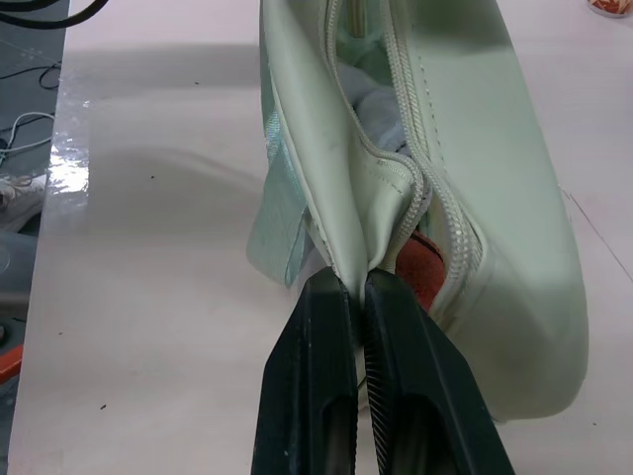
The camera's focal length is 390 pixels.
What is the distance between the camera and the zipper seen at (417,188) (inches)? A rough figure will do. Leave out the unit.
4
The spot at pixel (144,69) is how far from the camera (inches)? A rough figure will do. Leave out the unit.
13
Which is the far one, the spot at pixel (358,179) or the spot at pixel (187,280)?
spot at pixel (187,280)
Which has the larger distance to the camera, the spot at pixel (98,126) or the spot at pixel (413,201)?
spot at pixel (98,126)
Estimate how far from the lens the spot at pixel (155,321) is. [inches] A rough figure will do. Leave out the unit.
9
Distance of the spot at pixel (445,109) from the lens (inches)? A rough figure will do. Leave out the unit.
5
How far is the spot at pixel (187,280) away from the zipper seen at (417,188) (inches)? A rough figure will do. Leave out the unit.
7
